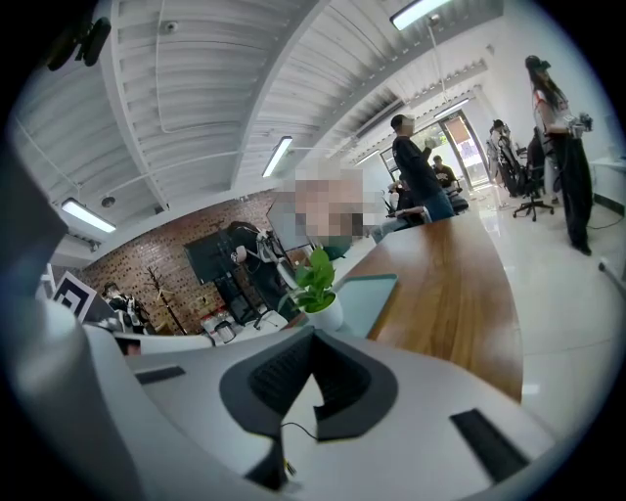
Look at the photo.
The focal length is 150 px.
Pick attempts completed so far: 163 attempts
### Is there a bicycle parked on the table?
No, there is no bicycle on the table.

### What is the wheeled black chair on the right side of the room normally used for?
Sitting at a desk

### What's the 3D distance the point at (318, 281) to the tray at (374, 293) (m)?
0.23 m

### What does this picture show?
A wide-angle view from a gripper in a bright indoor workspace, with a wooden table in front and people and equipment further back.

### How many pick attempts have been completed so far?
163 pick attempts have been completed so far.

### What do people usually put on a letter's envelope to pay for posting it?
A postage stamp

